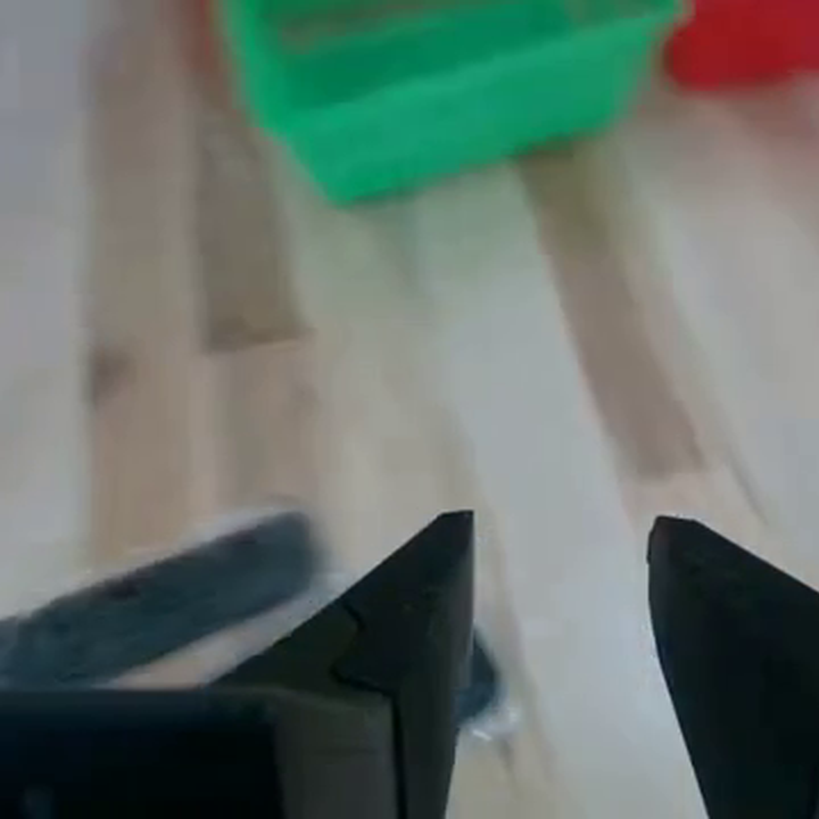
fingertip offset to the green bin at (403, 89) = Left 0.04m, up 0.07m and forward 0.18m.
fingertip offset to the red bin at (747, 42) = Right 0.09m, up 0.09m and forward 0.22m.
